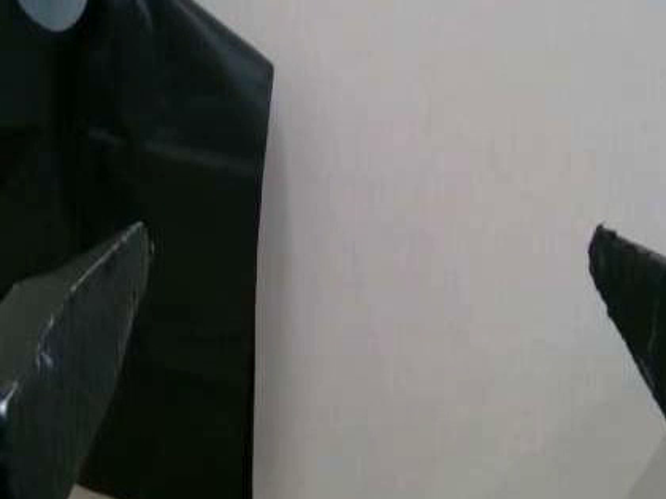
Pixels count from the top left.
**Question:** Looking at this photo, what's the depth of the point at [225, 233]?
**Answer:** Maybe 0.374 metres.

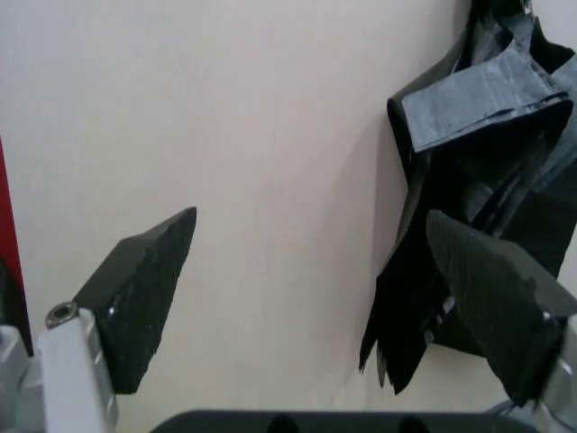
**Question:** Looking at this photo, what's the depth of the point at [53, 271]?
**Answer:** Maybe 0.402 metres.

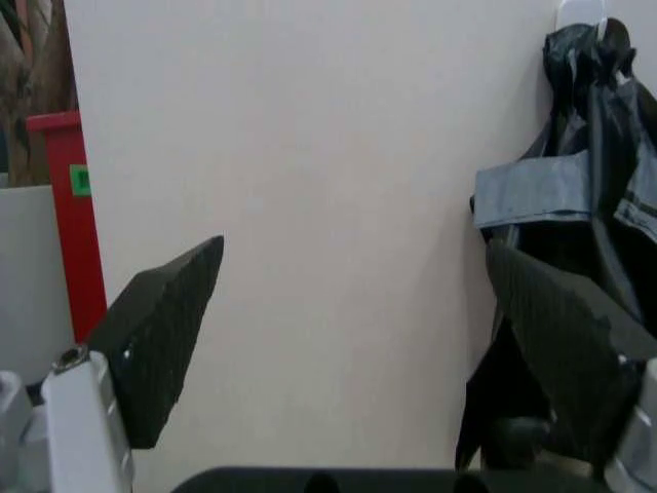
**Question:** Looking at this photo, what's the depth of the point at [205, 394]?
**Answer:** Maybe 0.474 metres.

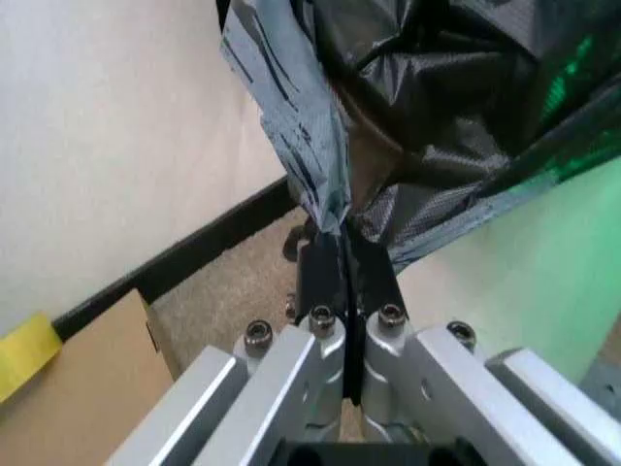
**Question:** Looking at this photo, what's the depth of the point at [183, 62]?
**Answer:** Maybe 0.408 metres.

